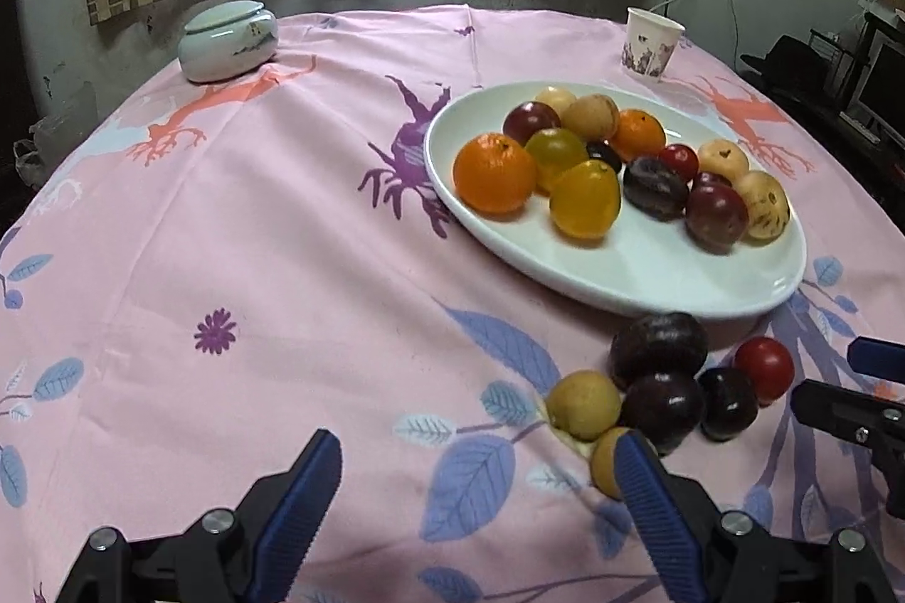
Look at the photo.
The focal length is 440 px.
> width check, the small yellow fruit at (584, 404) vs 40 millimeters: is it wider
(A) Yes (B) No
B
